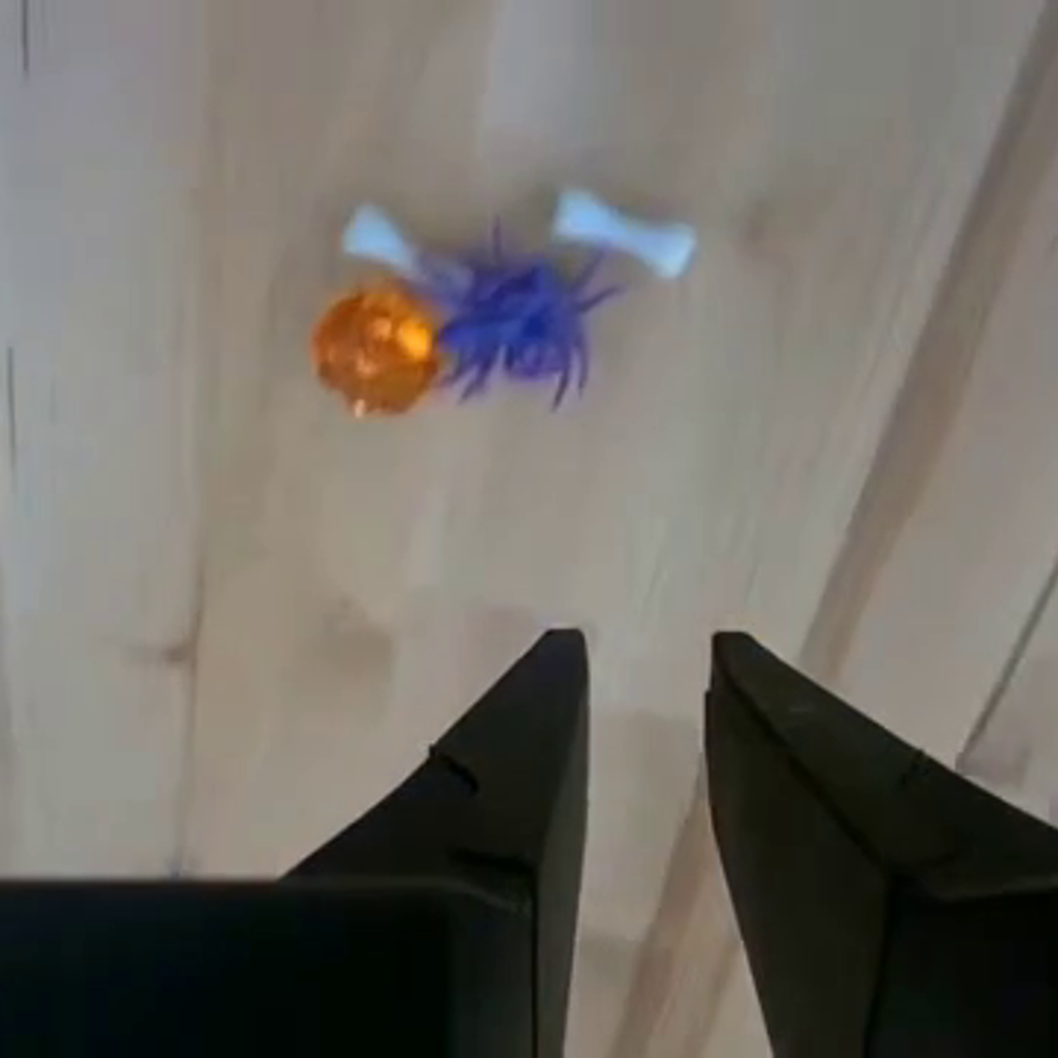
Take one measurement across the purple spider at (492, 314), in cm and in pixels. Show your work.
Real size ~ 3.1 cm
Edge pixels: (423, 295), (587, 342)
Apparent size = sqrt((587 - 423)**2 + (342 - 295)**2) = 171 px
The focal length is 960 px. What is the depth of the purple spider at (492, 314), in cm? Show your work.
Distance from the camera = focal length * real size / apparent size = 960 * 3.1 / 171 = 17.4 cm
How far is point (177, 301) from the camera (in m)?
0.180
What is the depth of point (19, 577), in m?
0.210
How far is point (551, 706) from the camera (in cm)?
8.3
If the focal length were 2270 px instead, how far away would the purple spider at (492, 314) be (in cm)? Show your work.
Distance from the camera = focal length * real size / apparent size = 2270 * 3.1 / 171 = 41.2 cm
